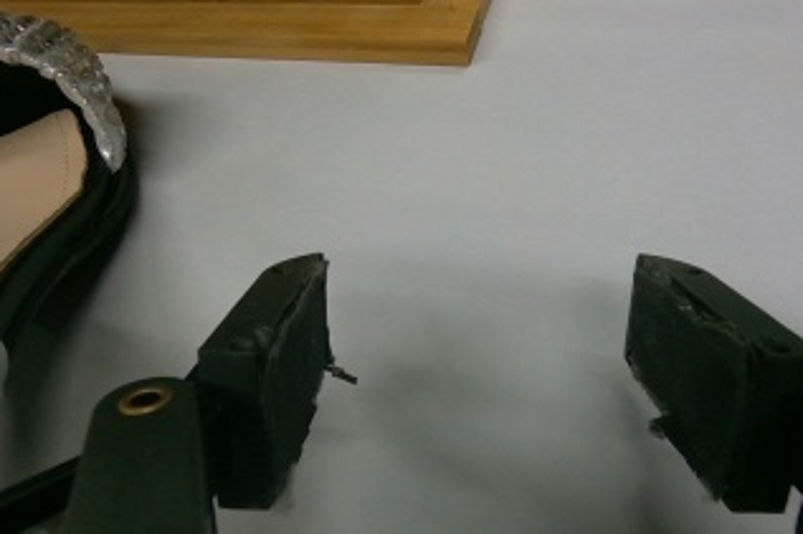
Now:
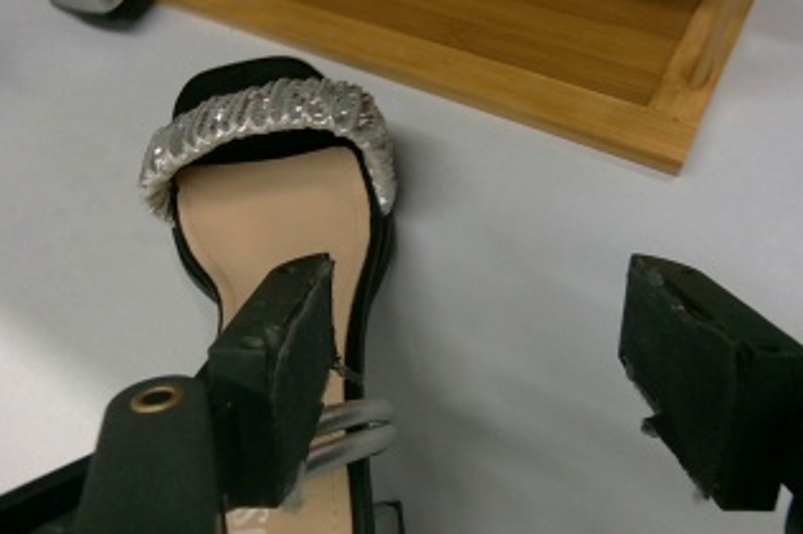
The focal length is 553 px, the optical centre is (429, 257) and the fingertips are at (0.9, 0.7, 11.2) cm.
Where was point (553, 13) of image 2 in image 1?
out of view
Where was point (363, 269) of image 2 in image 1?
[50, 228]
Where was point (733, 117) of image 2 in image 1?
[520, 4]
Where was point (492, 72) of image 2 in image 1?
[252, 16]
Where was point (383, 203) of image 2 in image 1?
[109, 156]
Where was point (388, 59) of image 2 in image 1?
[132, 27]
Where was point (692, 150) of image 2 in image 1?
[480, 38]
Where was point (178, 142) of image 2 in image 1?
out of view
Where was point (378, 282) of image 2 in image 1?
[114, 247]
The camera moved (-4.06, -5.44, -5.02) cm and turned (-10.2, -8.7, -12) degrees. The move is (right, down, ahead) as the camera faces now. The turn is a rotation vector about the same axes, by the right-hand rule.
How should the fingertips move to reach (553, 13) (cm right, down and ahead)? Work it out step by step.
Match in image 1: out of view, so can't triangulate
Depth ~ 25.4 cm
Right of the camera = (x - centre x) * depth / focal length = (553 - 429) * 25.4 / 553 = 5.7 cm
Down from the camera = (y - centre y) * depth / focal length = (13 - 257) * 25.4 / 553 = -11.2 cm
Offset = (right, down, depth) - fingertips = (5.7, -11.2, 25.4) - (0.9, 0.7, 11.2) = (4.8, -11.9, 14.2) cm
Would the fingertips close on that exact spot? no
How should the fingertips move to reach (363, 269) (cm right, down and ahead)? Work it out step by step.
Match in image 1: (50, 228)
Lens distortion: small
With the camera's turn undone = (50, 228) rotated by (10.2, 8.7, 12) degrees = (174, 68)
Parallax in y = 68 - 269 = -201 px
Pixels from centre = 68 - 257 = -189 px
Depth = (focal length * move down - pixels from centre * move ahead) / parallax = (553 * (-5.44) - (-189) * (-5.02)) / (-201) = (-3008.32 - 948.78) / (-201) = -3957.1 / (-201) = 19.7 cm
Right of the camera = (x - centre x) * depth / focal length = (363 - 429) * 19.7 / 553 = -2.4 cm
Down from the camera = (y - centre y) * depth / focal length = (269 - 257) * 19.7 / 553 = 0.4 cm
Offset = (right, down, depth) - fingertips = (-2.4, 0.4, 19.7) - (0.9, 0.7, 11.2) = (-3.3, -0.3, 8.5) cm
Would the fingertips close on that exact spot? no
